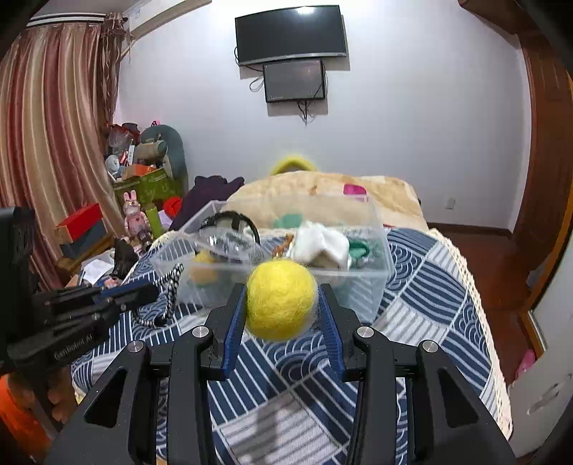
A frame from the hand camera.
Q1. Does the spot at x=284, y=104 sit beyond the 300 cm mark from the camera?
A1. No.

Q2. Does the spot at x=470, y=258 sit beyond the 91 cm mark from the camera?
A2. Yes.

Q3. Does the spot at x=359, y=300 sit beyond the 9.7 cm mark from the camera?
A3. Yes.

Q4. Does the spot at x=220, y=111 sit beyond the 300 cm mark from the camera?
A4. No.

Q5. Does the spot at x=140, y=252 sit beyond the 200 cm mark from the camera?
A5. No.

